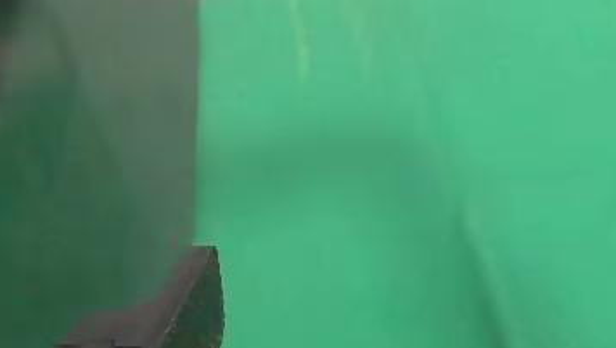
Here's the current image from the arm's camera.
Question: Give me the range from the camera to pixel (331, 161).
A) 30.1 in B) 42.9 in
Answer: A

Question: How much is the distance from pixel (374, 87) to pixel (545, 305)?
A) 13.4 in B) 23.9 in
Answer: A

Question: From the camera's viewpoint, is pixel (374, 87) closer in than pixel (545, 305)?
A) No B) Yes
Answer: A

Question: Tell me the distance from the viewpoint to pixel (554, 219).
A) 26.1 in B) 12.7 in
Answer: A

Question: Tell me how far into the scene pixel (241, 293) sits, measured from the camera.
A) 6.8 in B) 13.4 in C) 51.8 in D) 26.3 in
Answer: D

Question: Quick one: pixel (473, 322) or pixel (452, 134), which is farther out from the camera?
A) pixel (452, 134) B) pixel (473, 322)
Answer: A

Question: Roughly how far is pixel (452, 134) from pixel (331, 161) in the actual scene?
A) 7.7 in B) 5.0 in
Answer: B

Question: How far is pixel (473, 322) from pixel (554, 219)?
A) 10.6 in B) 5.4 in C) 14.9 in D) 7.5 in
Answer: B

